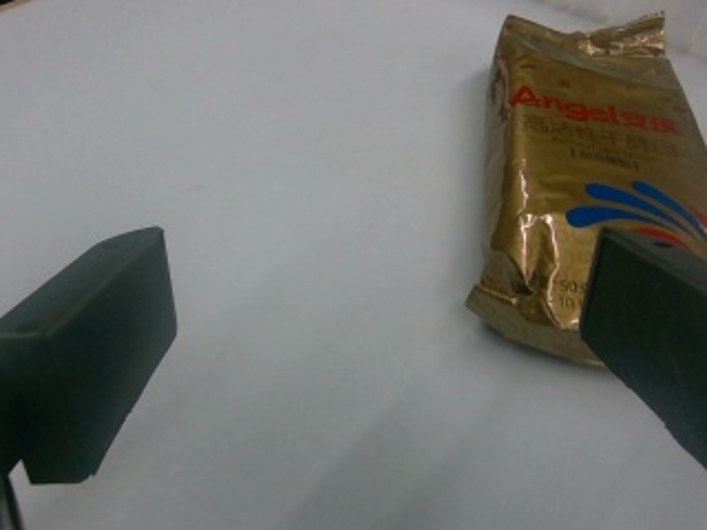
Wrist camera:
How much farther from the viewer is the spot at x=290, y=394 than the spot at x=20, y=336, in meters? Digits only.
0.089
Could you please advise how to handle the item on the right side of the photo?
Hold it gently but firmly by its sides so the wrapping doesn't tear.
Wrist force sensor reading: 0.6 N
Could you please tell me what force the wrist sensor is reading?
0.6 N
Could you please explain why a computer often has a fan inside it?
The fan moves air over hot parts to keep them from overheating.
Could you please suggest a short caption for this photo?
Gold Angel packet on a white surface
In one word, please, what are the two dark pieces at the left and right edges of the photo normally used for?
Gripping
